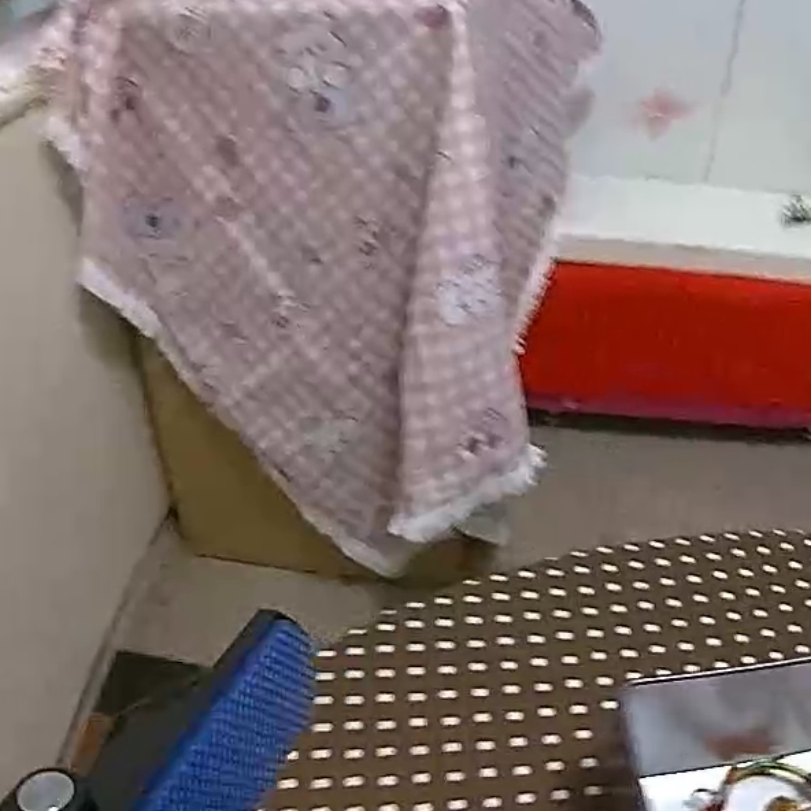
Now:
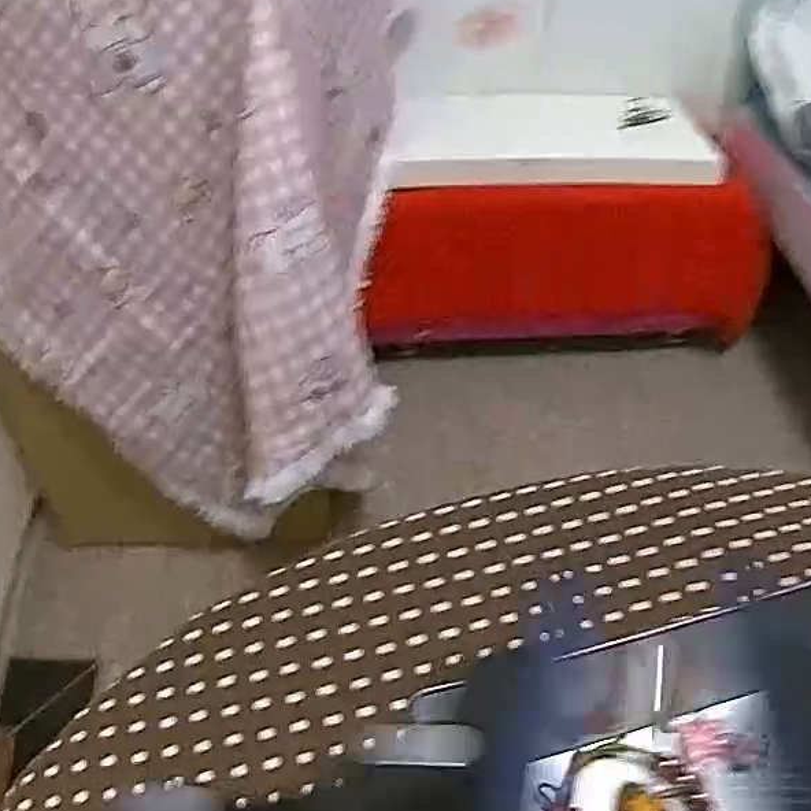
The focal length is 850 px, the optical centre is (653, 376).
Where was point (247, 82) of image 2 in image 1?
[441, 141]
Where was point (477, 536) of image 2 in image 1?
[659, 573]
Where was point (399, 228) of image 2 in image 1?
[557, 299]
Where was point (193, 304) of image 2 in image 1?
[361, 344]
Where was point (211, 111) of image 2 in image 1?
[402, 164]
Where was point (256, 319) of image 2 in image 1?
[424, 366]
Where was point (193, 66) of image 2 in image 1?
[389, 118]
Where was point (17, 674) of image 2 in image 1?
[121, 668]
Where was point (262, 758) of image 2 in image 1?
[443, 742]
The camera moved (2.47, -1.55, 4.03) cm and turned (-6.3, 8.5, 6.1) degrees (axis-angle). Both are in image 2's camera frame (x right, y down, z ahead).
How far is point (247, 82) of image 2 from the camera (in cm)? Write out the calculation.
In image 1: (441, 141)
Lens distortion: too large to triangulate
Depth ~ 70.0 cm
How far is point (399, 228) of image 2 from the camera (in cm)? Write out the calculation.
In image 1: (557, 299)
Lens distortion: too large to triangulate
Depth ~ 127.3 cm
